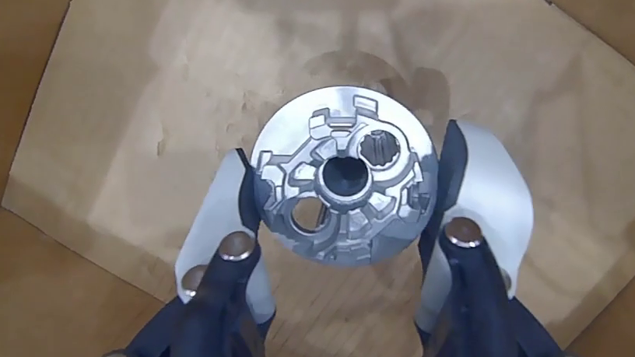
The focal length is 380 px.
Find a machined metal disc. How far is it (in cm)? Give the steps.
Position in the image: (345, 163)
Edge pixels: (255, 189), (437, 162)
Size in the image = sqrt((437 - 255)**2 + (189 - 162)**2) = 184 px
True size ~ 5.3 cm
Distance from the camera = focal length * true size / size in the image = 380 * 5.3 / 184 = 10.9 cm
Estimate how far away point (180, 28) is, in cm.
16.0
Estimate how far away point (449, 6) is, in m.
0.155
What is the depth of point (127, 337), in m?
0.162
